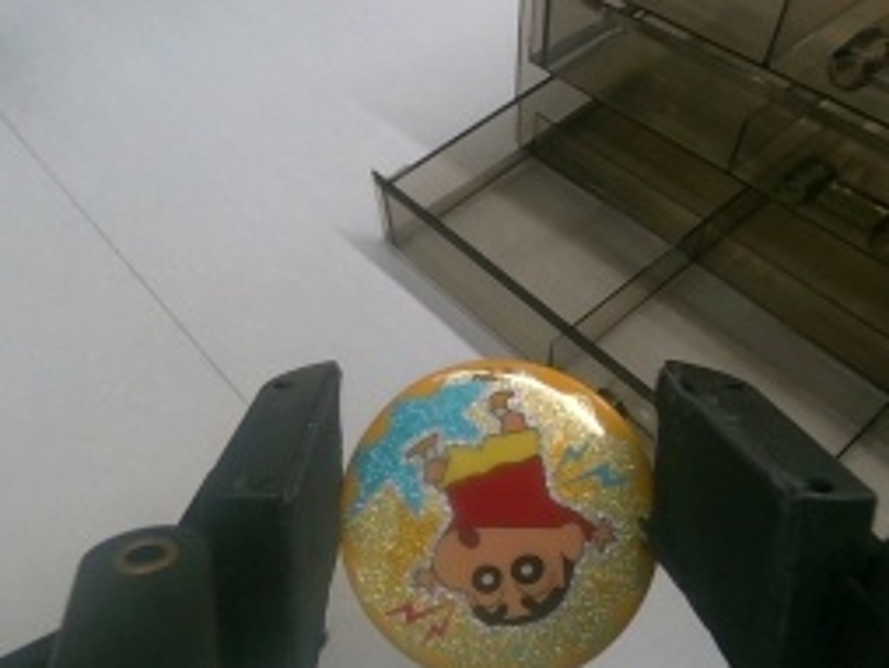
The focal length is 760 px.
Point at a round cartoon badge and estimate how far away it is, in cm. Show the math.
Position in the image: (498, 477)
Opposite edges: (344, 522), (645, 522)
Apparent size = 645 − 344 = 301 px
Real size ≈ 3.5 cm
Distance from the camera = focal length × real size / apparent size = 760 × 3.5 / 301 = 8.8 cm
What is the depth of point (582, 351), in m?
0.194
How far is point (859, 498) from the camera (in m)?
0.066
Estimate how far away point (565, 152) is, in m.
0.261
